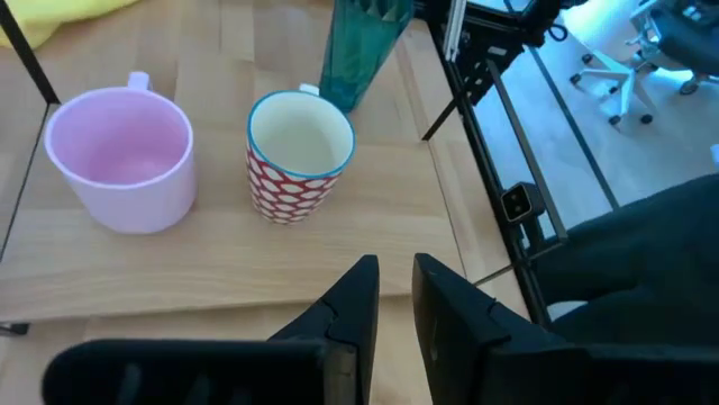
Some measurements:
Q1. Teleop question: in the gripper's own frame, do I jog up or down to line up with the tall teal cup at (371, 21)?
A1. up

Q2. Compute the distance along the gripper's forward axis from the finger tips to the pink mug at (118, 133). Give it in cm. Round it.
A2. 19

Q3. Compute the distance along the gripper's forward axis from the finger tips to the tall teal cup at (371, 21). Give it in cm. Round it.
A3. 36

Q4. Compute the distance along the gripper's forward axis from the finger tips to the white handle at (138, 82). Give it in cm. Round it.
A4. 20

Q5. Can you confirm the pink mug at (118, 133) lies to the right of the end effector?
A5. nope

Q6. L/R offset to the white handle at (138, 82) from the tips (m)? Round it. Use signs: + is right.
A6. -0.18

